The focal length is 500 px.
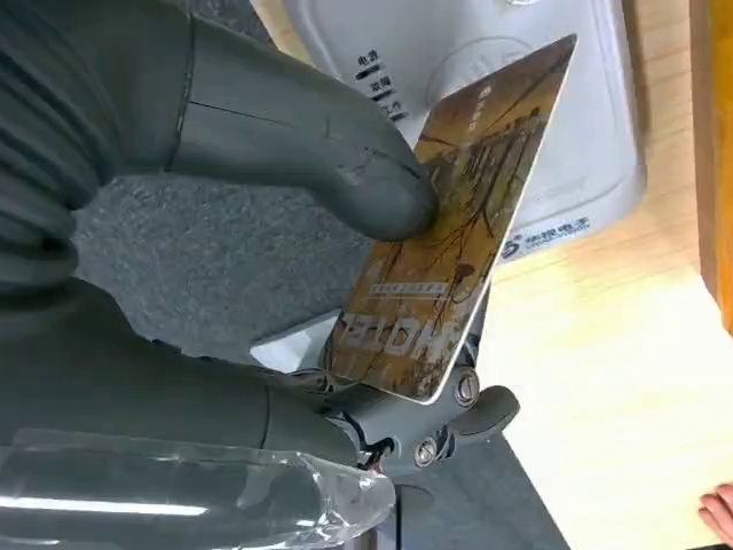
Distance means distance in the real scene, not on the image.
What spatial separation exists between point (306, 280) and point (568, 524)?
0.92m

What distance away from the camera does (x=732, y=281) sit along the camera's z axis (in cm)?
17.8

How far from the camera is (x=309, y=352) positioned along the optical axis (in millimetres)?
1346

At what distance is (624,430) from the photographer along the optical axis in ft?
1.04

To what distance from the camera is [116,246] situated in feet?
3.95

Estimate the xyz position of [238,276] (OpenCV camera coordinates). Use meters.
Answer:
(-0.309, 0.004, 1.251)

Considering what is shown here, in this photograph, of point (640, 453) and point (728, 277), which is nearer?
point (728, 277)

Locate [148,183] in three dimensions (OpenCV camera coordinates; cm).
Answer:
(-45.4, -19.1, 108.6)

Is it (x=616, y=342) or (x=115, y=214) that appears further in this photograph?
(x=115, y=214)

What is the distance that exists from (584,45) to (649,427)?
0.28m

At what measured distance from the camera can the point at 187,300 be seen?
131.4cm

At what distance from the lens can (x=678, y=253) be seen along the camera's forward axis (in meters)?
0.22

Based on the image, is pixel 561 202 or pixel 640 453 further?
pixel 640 453

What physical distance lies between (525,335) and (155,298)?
1224 mm

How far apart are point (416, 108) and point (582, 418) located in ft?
0.82

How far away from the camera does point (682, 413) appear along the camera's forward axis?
0.30 m

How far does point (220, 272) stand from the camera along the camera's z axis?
1.25 metres
